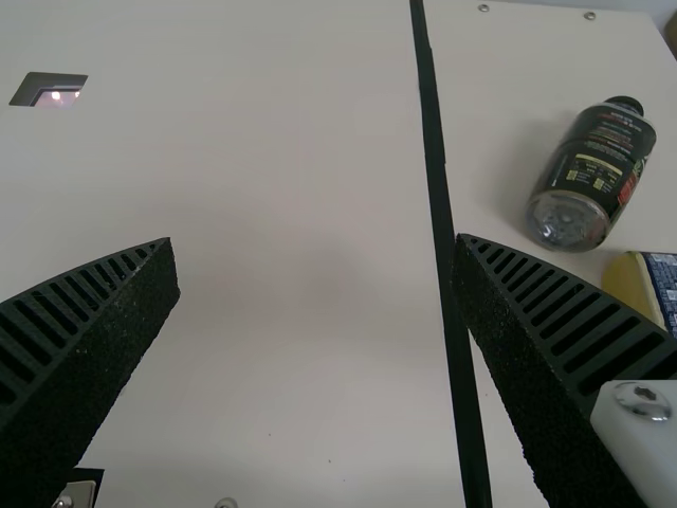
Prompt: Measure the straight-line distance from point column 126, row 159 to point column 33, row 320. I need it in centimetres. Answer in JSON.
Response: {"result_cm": 34.3}

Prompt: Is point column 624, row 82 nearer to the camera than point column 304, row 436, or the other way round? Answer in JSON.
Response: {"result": "point column 304, row 436"}

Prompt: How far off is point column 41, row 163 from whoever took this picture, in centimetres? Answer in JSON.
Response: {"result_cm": 37.2}

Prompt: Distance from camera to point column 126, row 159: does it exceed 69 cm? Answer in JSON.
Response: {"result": false}

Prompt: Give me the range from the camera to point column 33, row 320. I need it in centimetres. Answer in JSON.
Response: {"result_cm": 8.1}

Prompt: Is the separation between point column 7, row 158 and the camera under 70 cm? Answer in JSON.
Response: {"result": true}

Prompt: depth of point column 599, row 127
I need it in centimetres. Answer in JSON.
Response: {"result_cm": 33.5}

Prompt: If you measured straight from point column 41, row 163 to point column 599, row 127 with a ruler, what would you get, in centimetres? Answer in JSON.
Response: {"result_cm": 48.3}

